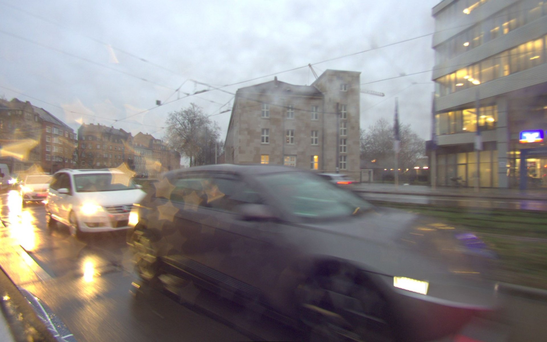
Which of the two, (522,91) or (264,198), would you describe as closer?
(264,198)

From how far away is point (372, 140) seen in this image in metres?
68.2

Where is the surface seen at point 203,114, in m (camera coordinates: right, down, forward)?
(-15.48, -12.74, 67.25)

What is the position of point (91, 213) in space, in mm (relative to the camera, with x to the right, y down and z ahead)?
(-3983, 939, 6363)

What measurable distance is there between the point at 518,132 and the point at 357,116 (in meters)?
18.0

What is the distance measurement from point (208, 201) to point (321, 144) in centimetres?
3789

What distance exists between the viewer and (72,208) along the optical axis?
6.52m

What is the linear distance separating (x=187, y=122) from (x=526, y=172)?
6218cm

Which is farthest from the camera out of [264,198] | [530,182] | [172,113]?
[172,113]

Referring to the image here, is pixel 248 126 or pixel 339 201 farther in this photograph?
pixel 248 126

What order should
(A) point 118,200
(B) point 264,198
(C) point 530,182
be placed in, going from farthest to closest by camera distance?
1. (C) point 530,182
2. (A) point 118,200
3. (B) point 264,198

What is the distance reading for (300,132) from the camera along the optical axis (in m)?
40.4

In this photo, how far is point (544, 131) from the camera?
1000 inches

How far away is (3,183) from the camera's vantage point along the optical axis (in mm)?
24331

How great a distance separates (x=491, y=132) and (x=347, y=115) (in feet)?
55.0

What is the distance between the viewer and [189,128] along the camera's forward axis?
66491 millimetres

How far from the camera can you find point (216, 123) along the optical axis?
66596 mm

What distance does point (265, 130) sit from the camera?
130ft

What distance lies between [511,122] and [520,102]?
1.92 meters

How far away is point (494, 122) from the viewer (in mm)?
28138

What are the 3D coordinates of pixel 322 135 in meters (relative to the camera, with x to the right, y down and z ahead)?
(7.60, -4.86, 40.89)

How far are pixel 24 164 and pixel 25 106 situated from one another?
49.3 feet

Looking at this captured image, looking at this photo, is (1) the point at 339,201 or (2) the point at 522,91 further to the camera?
(2) the point at 522,91
